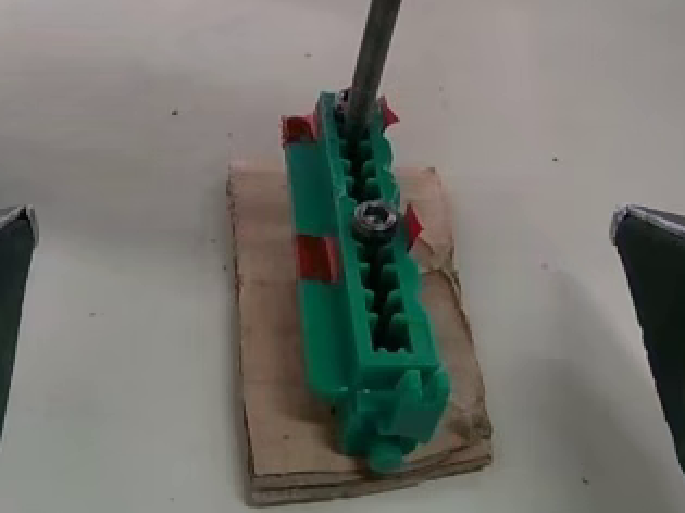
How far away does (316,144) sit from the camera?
113 millimetres

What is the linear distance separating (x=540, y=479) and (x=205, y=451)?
0.119 ft

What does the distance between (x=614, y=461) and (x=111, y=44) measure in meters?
0.098

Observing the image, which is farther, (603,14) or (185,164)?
(603,14)

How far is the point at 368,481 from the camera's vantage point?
0.095 meters

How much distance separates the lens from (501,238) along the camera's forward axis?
0.120 meters

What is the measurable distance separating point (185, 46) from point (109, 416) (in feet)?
0.234

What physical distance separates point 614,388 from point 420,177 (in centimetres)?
3.9

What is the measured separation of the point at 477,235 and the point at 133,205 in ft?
0.154

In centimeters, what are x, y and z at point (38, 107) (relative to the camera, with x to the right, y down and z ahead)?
(-4.7, -2.3, 12.6)

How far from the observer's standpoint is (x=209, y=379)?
10.0 centimetres

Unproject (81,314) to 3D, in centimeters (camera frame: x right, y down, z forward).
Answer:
(-3.2, 0.7, 10.2)

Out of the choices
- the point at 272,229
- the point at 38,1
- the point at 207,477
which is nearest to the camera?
the point at 207,477

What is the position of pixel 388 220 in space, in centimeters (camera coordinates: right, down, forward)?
(0.5, -0.4, 9.8)

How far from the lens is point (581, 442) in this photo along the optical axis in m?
0.102

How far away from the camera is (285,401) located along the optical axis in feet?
0.322

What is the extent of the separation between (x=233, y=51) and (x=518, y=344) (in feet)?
0.227

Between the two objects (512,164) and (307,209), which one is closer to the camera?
(307,209)

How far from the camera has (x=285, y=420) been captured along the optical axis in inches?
3.80

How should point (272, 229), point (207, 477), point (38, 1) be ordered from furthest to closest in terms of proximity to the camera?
1. point (38, 1)
2. point (272, 229)
3. point (207, 477)

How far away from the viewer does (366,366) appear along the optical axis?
90mm

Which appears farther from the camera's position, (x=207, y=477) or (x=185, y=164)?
(x=185, y=164)

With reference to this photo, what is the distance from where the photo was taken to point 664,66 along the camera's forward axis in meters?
0.156
